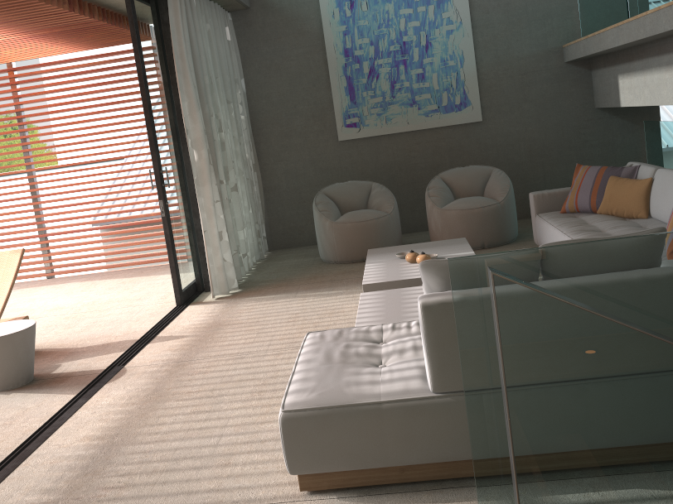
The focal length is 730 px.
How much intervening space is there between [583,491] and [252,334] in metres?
3.32

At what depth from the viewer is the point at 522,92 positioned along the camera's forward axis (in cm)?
856

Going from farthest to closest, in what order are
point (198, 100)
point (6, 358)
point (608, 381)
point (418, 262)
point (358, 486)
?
1. point (198, 100)
2. point (418, 262)
3. point (6, 358)
4. point (358, 486)
5. point (608, 381)

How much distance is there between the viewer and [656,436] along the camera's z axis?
238 cm

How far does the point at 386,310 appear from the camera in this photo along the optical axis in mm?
4620

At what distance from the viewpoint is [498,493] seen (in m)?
2.46

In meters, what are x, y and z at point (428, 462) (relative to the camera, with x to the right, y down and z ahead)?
(0.35, 0.81, 2.89)

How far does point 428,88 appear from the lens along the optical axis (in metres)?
8.60

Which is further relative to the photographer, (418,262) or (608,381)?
(418,262)

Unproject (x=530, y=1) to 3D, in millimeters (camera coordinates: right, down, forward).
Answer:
(2239, -2904, 8364)

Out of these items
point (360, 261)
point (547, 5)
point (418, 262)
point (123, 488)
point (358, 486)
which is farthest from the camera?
point (547, 5)

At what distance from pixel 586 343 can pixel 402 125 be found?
260 inches

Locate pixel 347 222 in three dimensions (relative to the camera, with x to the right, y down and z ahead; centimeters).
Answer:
(11, -31, 752)

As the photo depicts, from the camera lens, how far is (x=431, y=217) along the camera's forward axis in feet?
24.9

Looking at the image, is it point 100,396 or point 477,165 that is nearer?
point 100,396

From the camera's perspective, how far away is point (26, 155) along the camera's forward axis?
923 cm

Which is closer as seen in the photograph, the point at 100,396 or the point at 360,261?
the point at 100,396

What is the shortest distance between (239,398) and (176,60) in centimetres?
352

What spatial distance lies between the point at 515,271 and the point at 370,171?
6.63 meters

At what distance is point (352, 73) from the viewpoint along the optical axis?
8.63 meters

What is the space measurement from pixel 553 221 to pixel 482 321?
3.96 meters

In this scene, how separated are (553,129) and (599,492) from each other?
22.3 feet

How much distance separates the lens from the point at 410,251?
19.5 ft
